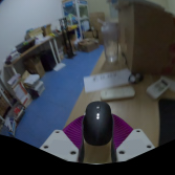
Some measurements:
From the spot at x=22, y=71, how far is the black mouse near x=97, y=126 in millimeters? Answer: 2215 mm
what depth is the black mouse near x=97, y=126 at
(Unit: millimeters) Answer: 134 mm
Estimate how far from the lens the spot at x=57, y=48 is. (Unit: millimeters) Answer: 2038 mm
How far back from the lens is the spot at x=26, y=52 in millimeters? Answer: 1272 mm
